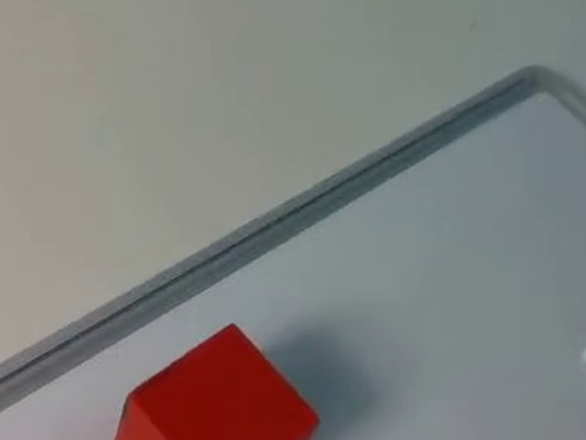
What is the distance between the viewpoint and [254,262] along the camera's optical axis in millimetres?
453

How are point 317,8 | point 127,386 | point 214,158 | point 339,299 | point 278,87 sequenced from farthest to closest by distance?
1. point 317,8
2. point 278,87
3. point 214,158
4. point 339,299
5. point 127,386

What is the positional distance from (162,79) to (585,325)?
9.71 inches

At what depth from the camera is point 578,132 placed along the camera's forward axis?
0.562 metres

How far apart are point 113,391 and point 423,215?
184 millimetres

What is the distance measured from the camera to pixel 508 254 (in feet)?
1.616

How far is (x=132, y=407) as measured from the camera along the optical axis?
0.345 m

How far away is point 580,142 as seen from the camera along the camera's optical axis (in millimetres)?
557

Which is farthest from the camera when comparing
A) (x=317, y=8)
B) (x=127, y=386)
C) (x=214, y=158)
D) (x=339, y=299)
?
(x=317, y=8)

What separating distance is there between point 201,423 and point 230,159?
0.181 meters

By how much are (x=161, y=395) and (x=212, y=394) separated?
18mm

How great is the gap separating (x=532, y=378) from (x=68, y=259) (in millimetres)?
216

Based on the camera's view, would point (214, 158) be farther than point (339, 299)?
Yes

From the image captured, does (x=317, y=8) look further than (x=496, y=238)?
Yes

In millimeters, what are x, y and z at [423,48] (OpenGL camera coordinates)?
(77, 101, -581)

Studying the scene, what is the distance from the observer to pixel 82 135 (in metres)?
0.479

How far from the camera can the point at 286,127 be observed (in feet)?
1.690

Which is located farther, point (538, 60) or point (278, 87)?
point (538, 60)

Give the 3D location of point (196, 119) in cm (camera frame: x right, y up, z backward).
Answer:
(-4.9, 5.1, -50.3)

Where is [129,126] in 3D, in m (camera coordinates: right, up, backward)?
(-0.081, 0.046, -0.489)

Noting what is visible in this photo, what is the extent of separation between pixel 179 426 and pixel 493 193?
0.245 metres

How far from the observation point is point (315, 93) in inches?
21.08

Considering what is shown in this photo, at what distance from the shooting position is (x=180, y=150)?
488 millimetres
